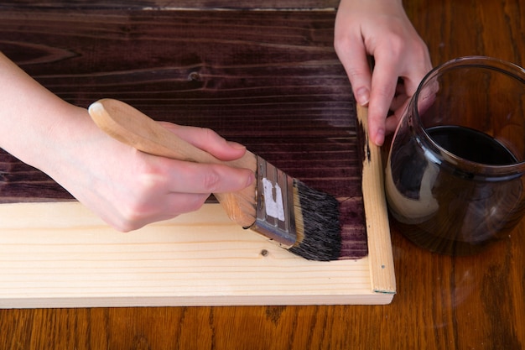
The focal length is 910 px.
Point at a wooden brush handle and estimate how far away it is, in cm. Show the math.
Pixel: (174, 149)
Opposite edges: (94, 102), (255, 203)
Size in pixels = √((255 − 94)² + (203 − 102)²) = 190 px
Actual size ≈ 12.5 cm
Distance from the camera = focal length × actual size ÷ size in pixels = 910 × 12.5 ÷ 190 = 59.9 cm
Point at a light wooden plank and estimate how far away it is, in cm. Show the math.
Pixel: (375, 212)
Opposite edges: (361, 107), (385, 291)
Size in pixels = √((385 − 361)² + (291 − 107)²) = 186 px
Actual size ≈ 15.0 cm
Distance from the camera = focal length × actual size ÷ size in pixels = 910 × 15.0 ÷ 186 = 73.4 cm
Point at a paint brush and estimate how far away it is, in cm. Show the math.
Pixel: (249, 205)
Opposite edges: (93, 104), (340, 242)
Size in pixels = √((340 − 93)² + (242 − 104)²) = 283 px
Actual size ≈ 21.5 cm
Distance from the camera = focal length × actual size ÷ size in pixels = 910 × 21.5 ÷ 283 = 69.1 cm
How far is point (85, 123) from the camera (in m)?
0.654
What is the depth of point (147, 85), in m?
0.805
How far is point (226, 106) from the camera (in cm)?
79.1
